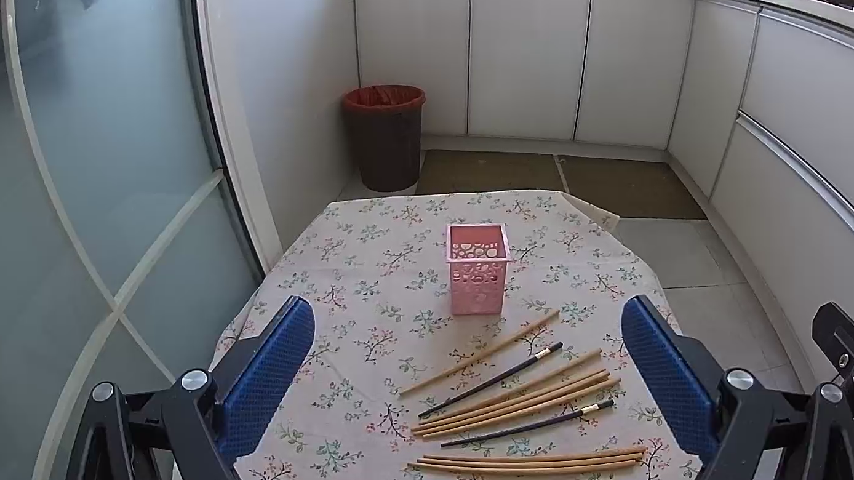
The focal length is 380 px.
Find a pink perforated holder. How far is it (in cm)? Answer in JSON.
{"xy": [471, 280], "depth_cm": 46.1}
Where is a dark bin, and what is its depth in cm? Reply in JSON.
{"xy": [383, 116], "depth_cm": 107.9}
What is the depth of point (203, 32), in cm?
34.9
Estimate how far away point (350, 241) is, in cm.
61.7
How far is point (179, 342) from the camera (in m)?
0.343
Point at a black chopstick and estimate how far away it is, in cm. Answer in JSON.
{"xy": [554, 347], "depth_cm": 44.3}
